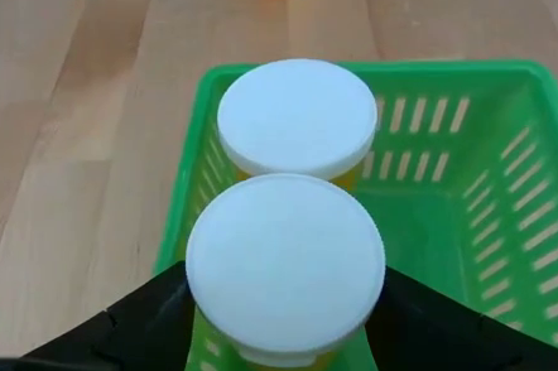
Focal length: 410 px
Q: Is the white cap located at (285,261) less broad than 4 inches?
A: Yes.
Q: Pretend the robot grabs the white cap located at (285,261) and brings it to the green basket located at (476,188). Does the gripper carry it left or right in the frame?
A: Right.
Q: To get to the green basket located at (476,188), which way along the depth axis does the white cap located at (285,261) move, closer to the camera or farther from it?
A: Farther.
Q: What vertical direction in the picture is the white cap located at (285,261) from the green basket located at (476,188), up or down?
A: Down.
